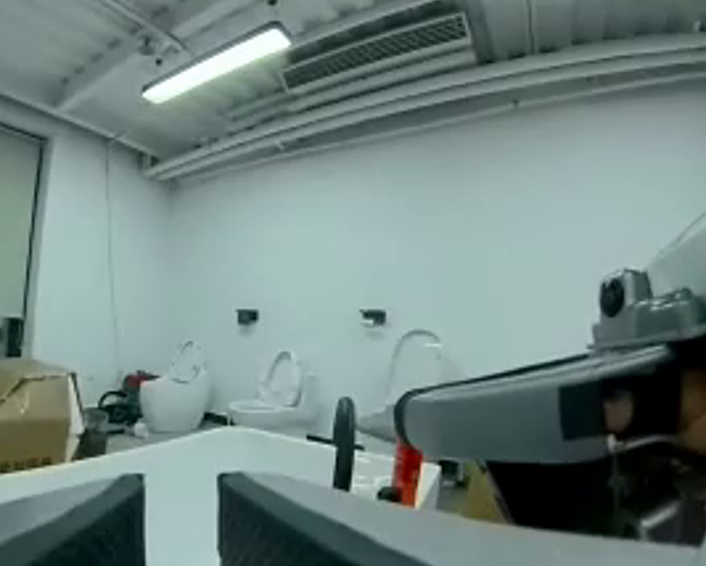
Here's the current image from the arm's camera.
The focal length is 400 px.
<question>Which one's nearer, the point at x=305, y=54 or the point at x=144, y=212? Return JSON.</question>
<answer>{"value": "point at x=305, y=54"}</answer>
<question>For my depth test, please say which of the point at x=239, y=130 and the point at x=67, y=11 is the farther object. Return JSON.</question>
<answer>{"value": "point at x=239, y=130"}</answer>
<question>Let me know the depth of the point at x=395, y=318. Use metres. Return JSON.</question>
<answer>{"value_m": 3.23}</answer>
<question>Say how much deeper the point at x=315, y=292 sits than the point at x=54, y=35. Use metres. Return JSON.</question>
<answer>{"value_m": 1.46}</answer>
